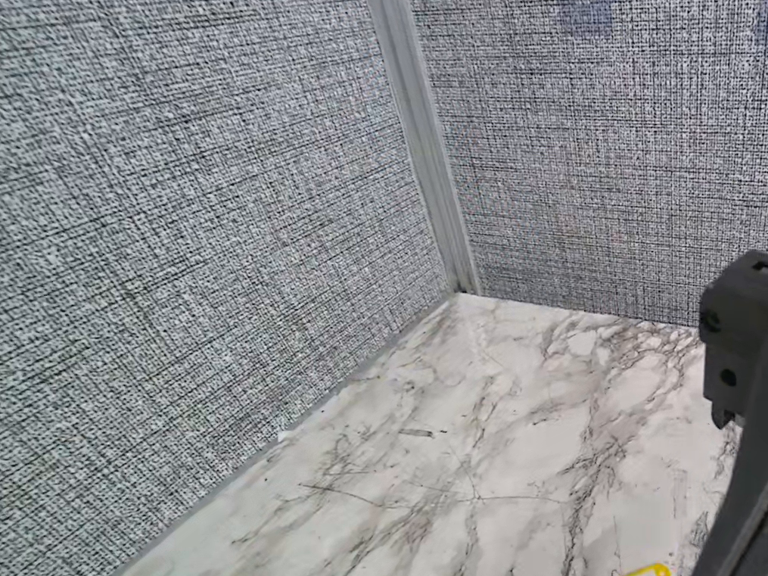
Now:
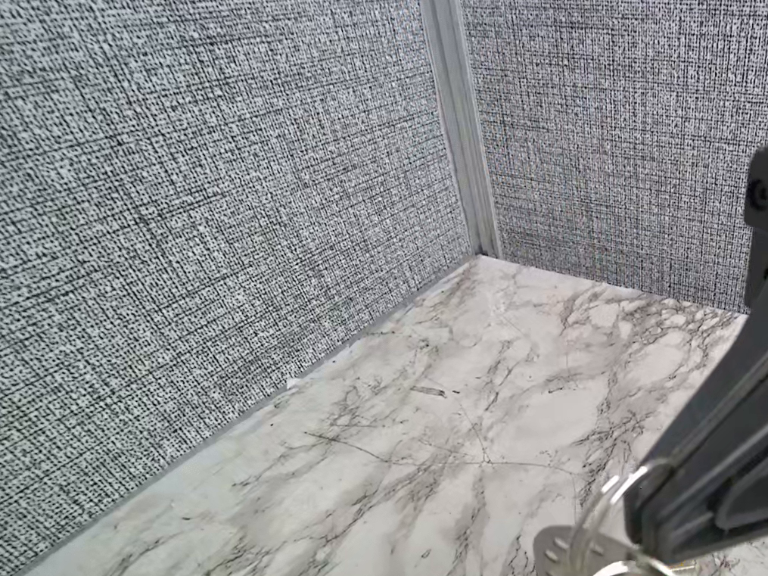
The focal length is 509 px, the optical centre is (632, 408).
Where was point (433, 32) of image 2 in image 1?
[399, 86]
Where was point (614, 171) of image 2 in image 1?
[583, 204]
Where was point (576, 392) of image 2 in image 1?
[559, 422]
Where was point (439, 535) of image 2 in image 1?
[435, 574]
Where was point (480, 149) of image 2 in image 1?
[452, 191]
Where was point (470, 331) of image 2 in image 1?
[453, 370]
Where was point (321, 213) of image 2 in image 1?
[301, 268]
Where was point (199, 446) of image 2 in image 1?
[196, 506]
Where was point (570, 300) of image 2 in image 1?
[549, 330]
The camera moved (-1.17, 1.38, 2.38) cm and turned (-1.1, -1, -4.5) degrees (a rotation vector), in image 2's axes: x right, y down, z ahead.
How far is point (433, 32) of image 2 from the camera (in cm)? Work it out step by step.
Match in image 1: (399, 86)
Lens distortion: small, but non-square pixels can throw off triangulation
Depth ≈ 67.8 cm
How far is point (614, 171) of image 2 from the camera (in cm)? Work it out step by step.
Match in image 1: (583, 204)
Lens distortion: small, but non-square pixels can throw off triangulation
Depth ≈ 71.4 cm
